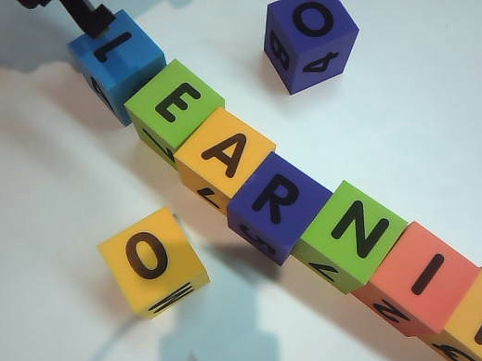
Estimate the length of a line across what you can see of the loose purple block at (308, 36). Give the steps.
Actual size ≈ 7.3 cm
Endpoints: (266, 55), (352, 18)
Size in pixels = sqrt((352 - 266)^2 + (55 - 18)^2) = 94 px
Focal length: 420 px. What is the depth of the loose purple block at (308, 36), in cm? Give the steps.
Distance from the camera = focal length * actual size / size in pixels = 420 * 7.3 / 94 = 32.6 cm
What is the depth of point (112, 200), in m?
0.319
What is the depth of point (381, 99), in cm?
34.6
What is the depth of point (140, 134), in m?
0.315
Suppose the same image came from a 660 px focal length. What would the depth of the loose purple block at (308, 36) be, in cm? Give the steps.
Distance from the camera = focal length * actual size / size in pixels = 660 * 7.3 / 94 = 51.3 cm
